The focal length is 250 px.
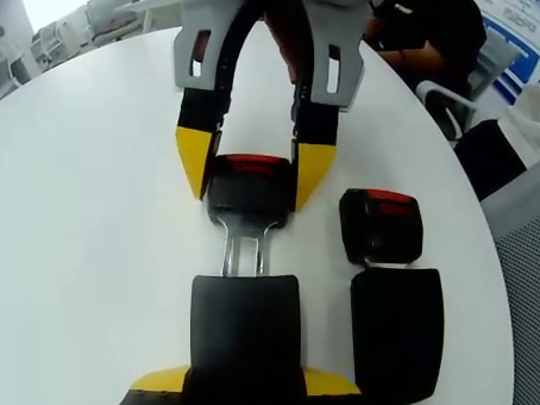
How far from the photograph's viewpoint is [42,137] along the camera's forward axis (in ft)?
0.704

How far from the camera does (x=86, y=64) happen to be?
345 mm

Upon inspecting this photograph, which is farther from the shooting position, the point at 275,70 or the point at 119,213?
the point at 275,70

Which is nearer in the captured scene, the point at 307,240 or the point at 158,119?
the point at 307,240

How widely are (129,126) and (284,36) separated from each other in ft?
0.554

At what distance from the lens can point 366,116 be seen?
243mm

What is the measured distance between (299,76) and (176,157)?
0.369 ft

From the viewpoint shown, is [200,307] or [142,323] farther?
[142,323]

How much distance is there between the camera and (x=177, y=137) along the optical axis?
132 mm

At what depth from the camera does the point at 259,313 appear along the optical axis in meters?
0.093

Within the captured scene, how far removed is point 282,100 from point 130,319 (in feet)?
0.755

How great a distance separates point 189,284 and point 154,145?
127 millimetres

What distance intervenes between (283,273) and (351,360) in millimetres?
65

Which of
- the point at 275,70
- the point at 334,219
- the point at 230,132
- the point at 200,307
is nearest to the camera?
the point at 200,307

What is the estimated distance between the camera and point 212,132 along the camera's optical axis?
0.433 feet

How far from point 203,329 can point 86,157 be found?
0.202 m

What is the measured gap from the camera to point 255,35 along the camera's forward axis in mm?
370

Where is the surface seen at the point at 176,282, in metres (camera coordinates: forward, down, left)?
(0.133, 0.046, 0.054)

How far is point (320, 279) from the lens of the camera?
0.462ft

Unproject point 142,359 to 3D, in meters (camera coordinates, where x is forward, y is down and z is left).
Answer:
(0.105, 0.084, 0.070)

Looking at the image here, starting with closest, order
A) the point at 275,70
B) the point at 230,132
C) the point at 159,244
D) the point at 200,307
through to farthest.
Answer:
the point at 200,307 → the point at 159,244 → the point at 230,132 → the point at 275,70

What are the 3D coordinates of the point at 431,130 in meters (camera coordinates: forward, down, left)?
(0.251, -0.095, -0.194)

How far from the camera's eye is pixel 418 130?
245mm
